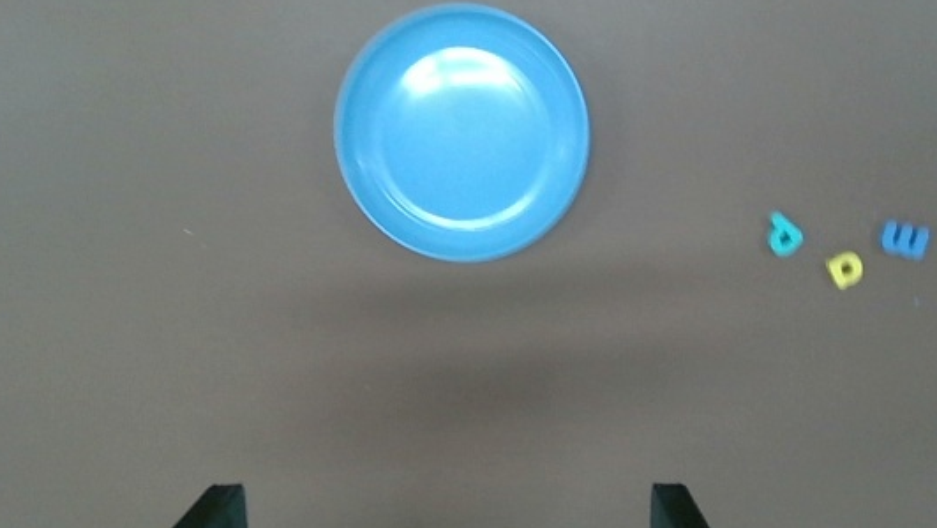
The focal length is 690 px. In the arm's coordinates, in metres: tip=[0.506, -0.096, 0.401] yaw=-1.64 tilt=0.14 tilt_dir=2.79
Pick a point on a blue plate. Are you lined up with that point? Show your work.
Blue plate: at (463, 135)
Where the gripper would land: (500, 208)
Offset right in the picture ≈ -0.028 m
Offset up in the picture ≈ 0.059 m
Picture right, in the arm's axes = (cos(yaw), sin(yaw)) = (cos(-1.64), sin(-1.64)) = (-0.069, -0.998)
Picture up, in the arm's axes = (-sin(yaw), cos(yaw)) = (0.998, -0.069)
Move = offset right × picture right + offset up × picture up = -0.028 × (-0.069, -0.998) + 0.059 × (0.998, -0.069) = (0.061, 0.024) m
Target = tip + move = (0.506, -0.096) + (0.061, 0.024) = (0.567, -0.072) m
Length of the move = √(0.061² + 0.024²) = 0.066 m
Lined up (within 0.02 m)? 0.066 ≥ 0.02, so no
